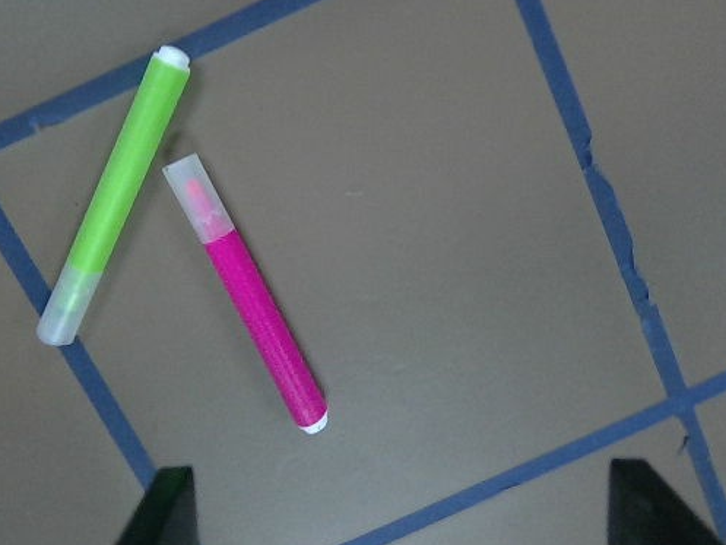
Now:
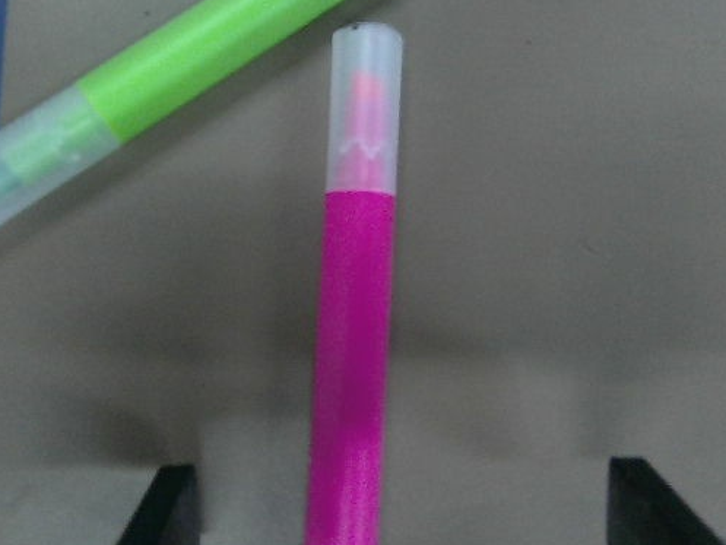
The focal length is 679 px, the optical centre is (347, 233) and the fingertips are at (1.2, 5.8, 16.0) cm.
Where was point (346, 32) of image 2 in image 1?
[167, 167]
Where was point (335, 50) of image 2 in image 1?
[167, 178]
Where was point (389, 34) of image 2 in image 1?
[187, 158]
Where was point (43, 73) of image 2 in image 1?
[51, 257]
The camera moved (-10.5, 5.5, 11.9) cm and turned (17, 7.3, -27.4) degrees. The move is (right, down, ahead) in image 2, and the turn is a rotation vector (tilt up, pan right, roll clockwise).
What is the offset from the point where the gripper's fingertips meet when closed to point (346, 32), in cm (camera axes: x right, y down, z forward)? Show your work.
Match in image 1: (167, 167)
Lens distortion: small
Without the rotation = (167, 167) rotated by (-17, -7.3, 27.4) degrees = (79, 264)
Parallax in x = 79 - 346 = -267 px
Pixels from centre = 79 - 347 = -268 px
Depth = (focal length * move right - pixels from centre * move ahead) / parallax = (679 * (-10.5) - (-268) * 11.9) / (-267) = (-7129.5 - (-3189.2)) / (-267) = -3940.3 / (-267) = 14.8 cm
Right of the camera = (x - centre x) * depth / focal length = (346 - 347) * 14.8 / 679 = 0.0 cm
Down from the camera = (y - centre y) * depth / focal length = (32 - 233) * 14.8 / 679 = -4.4 cm
Offset = (right, down, depth) - fingertips = (0.0, -4.4, 14.8) - (1.2, 5.8, 16.0) = (-1.2, -10.2, -1.2) cm
Would the fingertips close on that exact spot? no
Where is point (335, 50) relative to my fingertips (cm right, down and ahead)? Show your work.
Match in image 1: (167, 178)
Lens distortion: small
Without the rotation = (167, 178) rotated by (-17, -7.3, 27.4) degrees = (73, 274)
Parallax in x = 73 - 335 = -262 px
Pixels from centre = 73 - 347 = -274 px
Depth = (focal length * move right - pixels from centre * move ahead) / parallax = (679 * (-10.5) - (-274) * 11.9) / (-262) = (-7129.5 - (-3260.6)) / (-262) = -3868.9 / (-262) = 14.8 cm
Right of the camera = (x - centre x) * depth / focal length = (335 - 347) * 14.8 / 679 = -0.3 cm
Down from the camera = (y - centre y) * depth / focal length = (50 - 233) * 14.8 / 679 = -4.0 cm
Offset = (right, down, depth) - fingertips = (-0.3, -4.0, 14.8) - (1.2, 5.8, 16.0) = (-1.5, -9.8, -1.2) cm
Would the fingertips close on that exact spot? no
